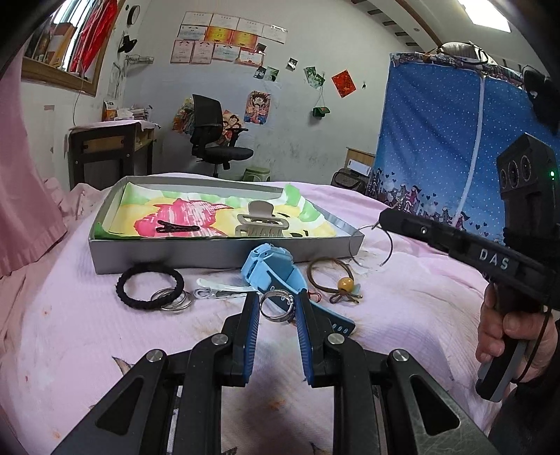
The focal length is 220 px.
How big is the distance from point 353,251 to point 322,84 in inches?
104.92

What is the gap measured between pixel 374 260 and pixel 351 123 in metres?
2.867

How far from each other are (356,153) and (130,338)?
205.0 centimetres

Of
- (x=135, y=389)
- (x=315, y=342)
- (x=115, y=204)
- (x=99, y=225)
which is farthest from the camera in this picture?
(x=115, y=204)

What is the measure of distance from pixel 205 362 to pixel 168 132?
2.260m

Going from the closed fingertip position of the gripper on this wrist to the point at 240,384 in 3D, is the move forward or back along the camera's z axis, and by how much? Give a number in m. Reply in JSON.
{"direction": "back", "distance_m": 0.065}

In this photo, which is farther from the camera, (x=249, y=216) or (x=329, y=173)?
(x=329, y=173)

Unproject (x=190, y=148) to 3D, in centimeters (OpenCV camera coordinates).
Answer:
(-87.1, -96.7, 191.0)

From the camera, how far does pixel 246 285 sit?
187 mm

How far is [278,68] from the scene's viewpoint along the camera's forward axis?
1786 mm

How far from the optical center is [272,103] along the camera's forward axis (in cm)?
200.1

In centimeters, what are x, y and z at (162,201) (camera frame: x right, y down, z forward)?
(-19.2, -7.1, 32.0)

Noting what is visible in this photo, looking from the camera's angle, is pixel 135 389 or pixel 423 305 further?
pixel 423 305

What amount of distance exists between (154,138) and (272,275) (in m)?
2.197

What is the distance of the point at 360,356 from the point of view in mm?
67

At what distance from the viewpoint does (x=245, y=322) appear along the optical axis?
0.091 metres

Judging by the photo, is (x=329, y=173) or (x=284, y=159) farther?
(x=329, y=173)

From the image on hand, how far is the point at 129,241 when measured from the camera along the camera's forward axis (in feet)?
0.471

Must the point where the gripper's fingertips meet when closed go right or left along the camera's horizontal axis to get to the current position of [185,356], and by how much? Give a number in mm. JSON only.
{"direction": "left", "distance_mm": 36}

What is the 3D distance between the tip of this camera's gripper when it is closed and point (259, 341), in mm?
31

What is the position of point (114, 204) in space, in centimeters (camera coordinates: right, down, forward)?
(-22.8, -5.5, 23.6)

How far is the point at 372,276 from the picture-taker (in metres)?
0.277

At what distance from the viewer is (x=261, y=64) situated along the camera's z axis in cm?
169.5

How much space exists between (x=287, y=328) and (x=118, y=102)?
215.8cm

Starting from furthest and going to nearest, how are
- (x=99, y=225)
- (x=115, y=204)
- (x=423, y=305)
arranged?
(x=115, y=204)
(x=423, y=305)
(x=99, y=225)

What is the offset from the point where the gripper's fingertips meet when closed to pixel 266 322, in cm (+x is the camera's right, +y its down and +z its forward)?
(-0.7, 2.2, 1.8)

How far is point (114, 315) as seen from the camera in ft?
0.369
